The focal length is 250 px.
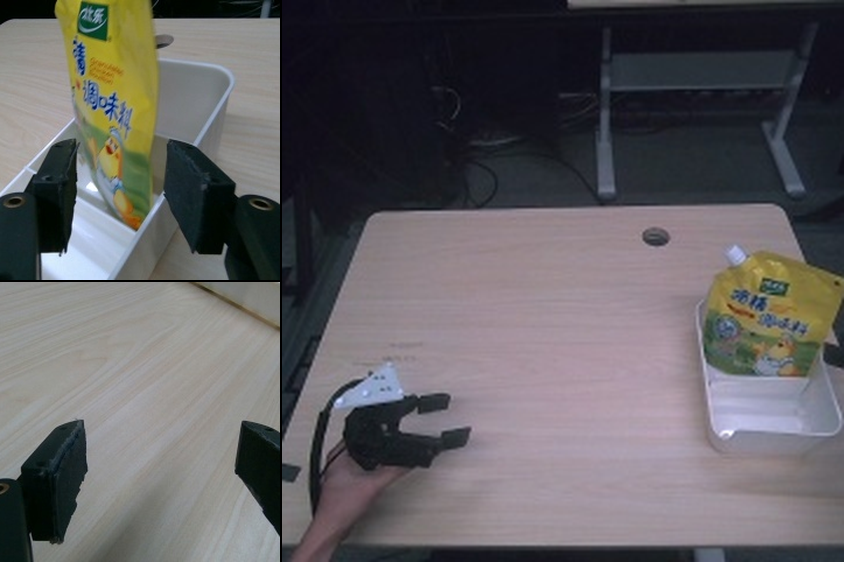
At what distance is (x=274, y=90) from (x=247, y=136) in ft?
0.261

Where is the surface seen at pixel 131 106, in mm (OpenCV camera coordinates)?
(-5, -18, 140)

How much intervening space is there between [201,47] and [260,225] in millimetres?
392

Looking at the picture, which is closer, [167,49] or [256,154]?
[256,154]

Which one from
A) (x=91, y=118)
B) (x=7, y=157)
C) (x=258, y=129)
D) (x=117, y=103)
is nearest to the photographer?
(x=117, y=103)

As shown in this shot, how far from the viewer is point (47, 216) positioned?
0.070 m

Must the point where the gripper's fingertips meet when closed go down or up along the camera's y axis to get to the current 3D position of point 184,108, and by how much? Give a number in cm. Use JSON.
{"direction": "up", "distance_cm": 3.8}

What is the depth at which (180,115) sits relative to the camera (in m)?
0.268

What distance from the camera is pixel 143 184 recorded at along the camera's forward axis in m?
0.149

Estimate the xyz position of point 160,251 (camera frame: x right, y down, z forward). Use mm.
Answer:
(15, 88, 204)

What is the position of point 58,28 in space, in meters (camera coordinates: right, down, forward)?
(-0.194, -0.268, 0.584)

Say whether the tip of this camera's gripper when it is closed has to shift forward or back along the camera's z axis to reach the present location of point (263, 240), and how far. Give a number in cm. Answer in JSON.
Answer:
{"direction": "back", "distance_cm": 5.3}

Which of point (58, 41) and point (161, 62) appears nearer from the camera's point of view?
point (161, 62)

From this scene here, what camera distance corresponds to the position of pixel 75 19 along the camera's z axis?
0.508 ft

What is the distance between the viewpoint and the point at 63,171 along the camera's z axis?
7.6 centimetres

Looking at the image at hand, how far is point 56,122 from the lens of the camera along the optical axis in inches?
13.72

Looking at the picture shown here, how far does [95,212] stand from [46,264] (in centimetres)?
6.4

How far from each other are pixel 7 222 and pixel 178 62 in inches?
8.17

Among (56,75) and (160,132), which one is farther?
(56,75)

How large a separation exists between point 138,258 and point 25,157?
225mm

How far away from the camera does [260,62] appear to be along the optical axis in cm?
36.3

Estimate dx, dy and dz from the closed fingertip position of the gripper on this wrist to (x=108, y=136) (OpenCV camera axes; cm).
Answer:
(-1.0, -0.9, 5.0)

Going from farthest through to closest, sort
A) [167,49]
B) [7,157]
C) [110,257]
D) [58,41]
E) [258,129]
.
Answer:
[58,41], [167,49], [7,157], [258,129], [110,257]

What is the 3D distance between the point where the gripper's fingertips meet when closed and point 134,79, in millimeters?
44

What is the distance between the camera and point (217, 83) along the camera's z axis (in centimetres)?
22.4

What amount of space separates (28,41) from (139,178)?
56.1 cm

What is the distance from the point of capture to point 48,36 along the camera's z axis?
0.565m
